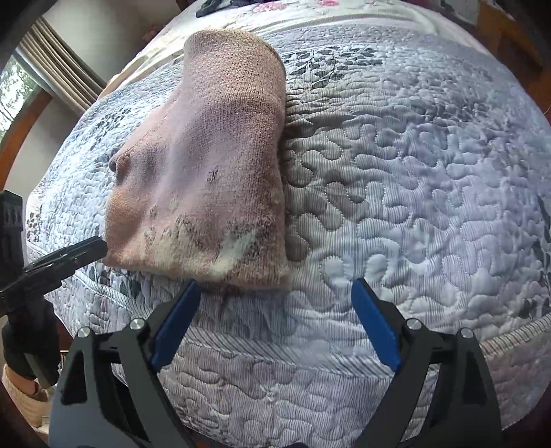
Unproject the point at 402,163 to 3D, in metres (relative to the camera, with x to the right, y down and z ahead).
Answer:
(0.131, -0.066, 0.184)

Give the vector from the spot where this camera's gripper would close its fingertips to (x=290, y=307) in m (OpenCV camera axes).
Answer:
(0.010, 0.031, 0.039)

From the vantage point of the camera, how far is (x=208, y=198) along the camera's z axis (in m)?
0.160

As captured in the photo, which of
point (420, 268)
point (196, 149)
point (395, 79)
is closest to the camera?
point (420, 268)

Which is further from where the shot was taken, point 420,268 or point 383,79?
point 383,79

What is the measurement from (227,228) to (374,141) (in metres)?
0.174

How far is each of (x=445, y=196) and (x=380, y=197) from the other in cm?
7.5

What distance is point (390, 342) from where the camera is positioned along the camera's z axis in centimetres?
6.9

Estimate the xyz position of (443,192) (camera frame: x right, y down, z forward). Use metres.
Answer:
(0.168, -0.035, 0.162)

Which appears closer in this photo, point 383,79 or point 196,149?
point 196,149

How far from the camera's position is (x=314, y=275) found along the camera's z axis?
17.3 centimetres

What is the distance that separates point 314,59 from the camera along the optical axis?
28.6 cm

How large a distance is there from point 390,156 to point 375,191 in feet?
0.155

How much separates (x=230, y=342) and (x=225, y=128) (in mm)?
189

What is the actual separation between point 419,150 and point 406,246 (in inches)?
4.45

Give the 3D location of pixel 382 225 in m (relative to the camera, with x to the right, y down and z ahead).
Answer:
(0.094, -0.001, 0.170)

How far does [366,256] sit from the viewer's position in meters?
0.167

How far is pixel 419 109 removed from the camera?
0.189 meters

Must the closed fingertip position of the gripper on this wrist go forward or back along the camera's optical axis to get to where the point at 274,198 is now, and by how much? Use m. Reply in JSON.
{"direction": "forward", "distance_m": 0.024}

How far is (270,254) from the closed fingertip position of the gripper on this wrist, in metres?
0.025

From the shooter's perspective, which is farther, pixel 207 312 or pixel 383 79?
pixel 383 79

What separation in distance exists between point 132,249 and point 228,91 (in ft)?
0.562

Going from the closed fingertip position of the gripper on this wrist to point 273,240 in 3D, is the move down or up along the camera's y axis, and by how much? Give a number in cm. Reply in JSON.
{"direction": "up", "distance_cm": 2.7}

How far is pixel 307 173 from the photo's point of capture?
201mm

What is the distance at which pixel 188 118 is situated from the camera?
17.7 centimetres

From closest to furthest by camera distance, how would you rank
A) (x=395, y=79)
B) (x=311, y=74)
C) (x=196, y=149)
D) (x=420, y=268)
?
(x=420, y=268) → (x=196, y=149) → (x=395, y=79) → (x=311, y=74)

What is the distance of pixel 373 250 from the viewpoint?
0.167 m
